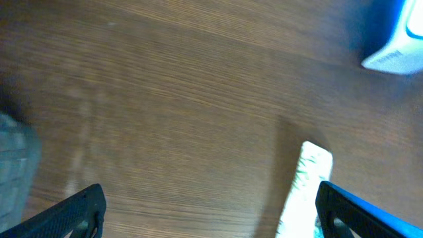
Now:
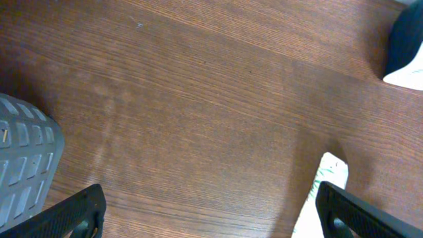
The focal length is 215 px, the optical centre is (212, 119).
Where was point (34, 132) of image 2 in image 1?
[1, 139]
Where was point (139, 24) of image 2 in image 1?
[110, 23]
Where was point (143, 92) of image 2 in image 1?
[118, 92]
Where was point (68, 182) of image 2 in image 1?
[47, 187]
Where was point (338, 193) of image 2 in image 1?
on the gripper
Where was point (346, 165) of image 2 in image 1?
[330, 154]
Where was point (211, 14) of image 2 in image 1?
[184, 9]
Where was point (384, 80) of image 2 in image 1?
[364, 65]
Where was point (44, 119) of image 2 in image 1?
[14, 125]
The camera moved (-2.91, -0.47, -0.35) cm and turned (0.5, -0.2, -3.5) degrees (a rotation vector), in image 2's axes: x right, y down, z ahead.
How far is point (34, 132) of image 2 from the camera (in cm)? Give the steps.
Same point in image 1: (1, 139)
Lens distortion: small
Corrected for the turn = (1, 139) rotated by (-0.5, 0.2, 3.5) degrees = (1, 128)
Disparity in x = 1 - 34 = -33 px
Pixels from centre = 1 - 212 = -211 px
Depth = (focal length * move right - pixels from centre * move ahead) / disparity = (215 * (-2.91) - (-211) * (-0.35)) / (-33) = (-625.65 - 73.85) / (-33) = -699.5 / (-33) = 21.2 cm
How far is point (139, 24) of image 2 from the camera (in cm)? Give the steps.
Same point in image 1: (110, 23)
Lens distortion: small
Corrected for the turn = (110, 23) rotated by (-0.5, 0.2, 3.5) degrees = (117, 19)
Disparity in x = 117 - 139 = -22 px
Pixels from centre = 117 - 212 = -95 px
Depth = (focal length * move right - pixels from centre * move ahead) / disparity = (215 * (-2.91) - (-95) * (-0.35)) / (-22) = (-625.65 - 33.25) / (-22) = -658.9 / (-22) = 29.9 cm
